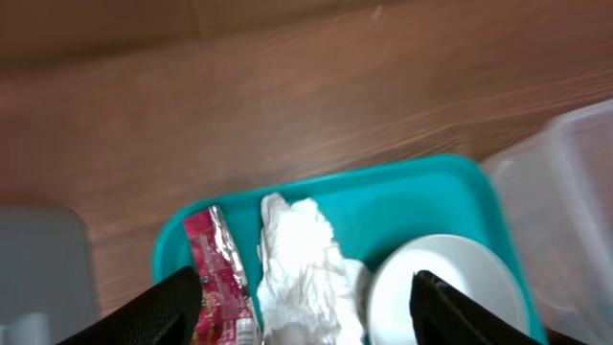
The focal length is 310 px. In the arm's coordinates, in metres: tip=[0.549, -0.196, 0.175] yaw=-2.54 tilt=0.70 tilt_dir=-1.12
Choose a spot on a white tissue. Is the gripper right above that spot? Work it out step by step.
White tissue: pixel (313, 286)
Spot straight below the gripper: (281, 262)
Error right in the image ≈ 0.024 m
Error up in the image ≈ -0.016 m
Image right, in the arm's axes = (cos(yaw), sin(yaw)) = (cos(-2.54), sin(-2.54)) = (-0.824, -0.566)
Image up, in the arm's axes = (-sin(yaw), cos(yaw)) = (0.566, -0.824)
Move = error right × image right + error up × image up = 0.024 × (-0.824, -0.566) + (-0.016) × (0.566, -0.824) = (-0.029, 0.000) m
Target = tip + move = (0.549, -0.196) + (-0.029, 0.000) = (0.520, -0.196) m
Distance to move = √((-0.029)² + 0.000²) = 0.029 m
Lined up (within 0.02 m)? 0.029 ≥ 0.02, so no
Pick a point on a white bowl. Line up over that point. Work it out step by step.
White bowl: pixel (445, 254)
Spot straight below the gripper: (281, 262)
Error right in the image ≈ 0.137 m
Error up in the image ≈ 0.007 m
Image right, in the arm's axes = (cos(yaw), sin(yaw)) = (cos(-2.54), sin(-2.54)) = (-0.824, -0.566)
Image up, in the arm's axes = (-sin(yaw), cos(yaw)) = (0.566, -0.824)
Move = error right × image right + error up × image up = 0.137 × (-0.824, -0.566) + 0.007 × (0.566, -0.824) = (-0.109, -0.083) m
Target = tip + move = (0.549, -0.196) + (-0.109, -0.083) = (0.440, -0.279) m
Distance to move = √((-0.109)² + (-0.083)²) = 0.137 m
Lined up before the move (within 0.02 m)? 0.137 ≥ 0.02, so no
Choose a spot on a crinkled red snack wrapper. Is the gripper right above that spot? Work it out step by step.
Crinkled red snack wrapper: pixel (226, 327)
Spot straight below the gripper: (281, 262)
Error right in the image ≈ -0.040 m
Error up in the image ≈ -0.048 m
Image right, in the arm's axes = (cos(yaw), sin(yaw)) = (cos(-2.54), sin(-2.54)) = (-0.824, -0.566)
Image up, in the arm's axes = (-sin(yaw), cos(yaw)) = (0.566, -0.824)
Move = error right × image right + error up × image up = -0.040 × (-0.824, -0.566) + (-0.048) × (0.566, -0.824) = (0.006, 0.062) m
Target = tip + move = (0.549, -0.196) + (0.006, 0.062) = (0.555, -0.134) m
Distance to move = √(0.006² + 0.062²) = 0.062 m
Lined up (within 0.02 m)? 0.062 ≥ 0.02, so no
